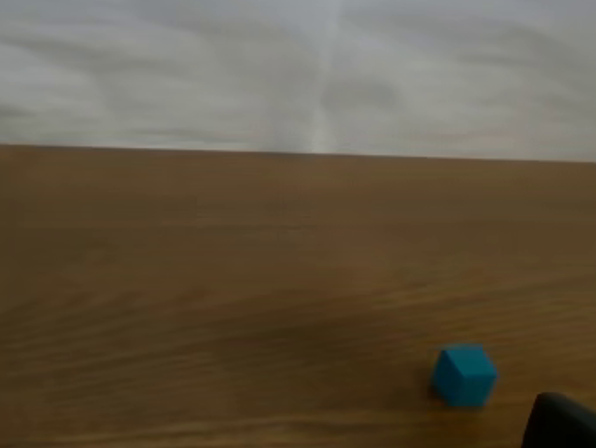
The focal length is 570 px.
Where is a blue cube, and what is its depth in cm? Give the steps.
Pixel: (466, 375)
Opposite edges: (431, 375), (497, 375)
Size in pixels = 497 - 431 = 66 px
Real size ≈ 3.9 cm
Distance from the camera = focal length · real size / size in pixels = 570 · 3.9 / 66 = 33.7 cm
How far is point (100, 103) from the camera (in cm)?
60.3
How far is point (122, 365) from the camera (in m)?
0.346
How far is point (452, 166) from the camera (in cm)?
71.1
